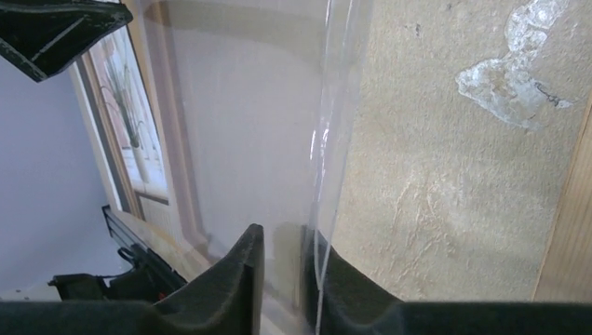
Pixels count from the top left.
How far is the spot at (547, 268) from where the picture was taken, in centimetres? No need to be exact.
Approx. 14 cm.
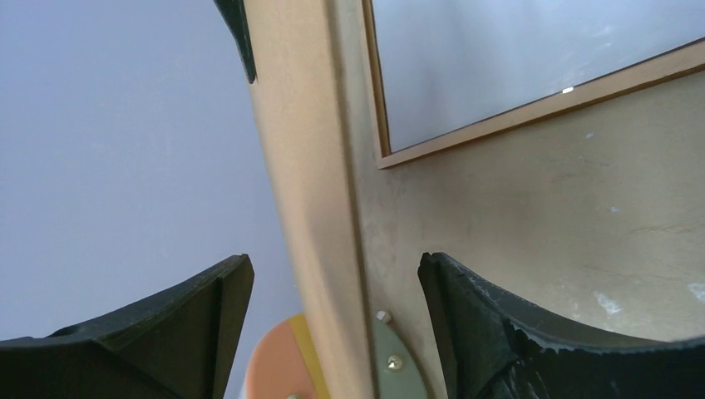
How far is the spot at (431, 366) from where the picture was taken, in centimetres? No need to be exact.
Approx. 52 cm.
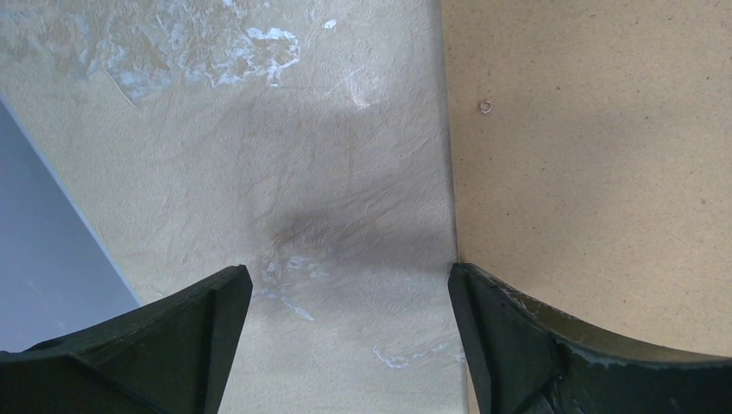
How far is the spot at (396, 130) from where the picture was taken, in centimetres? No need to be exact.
Approx. 14 cm.
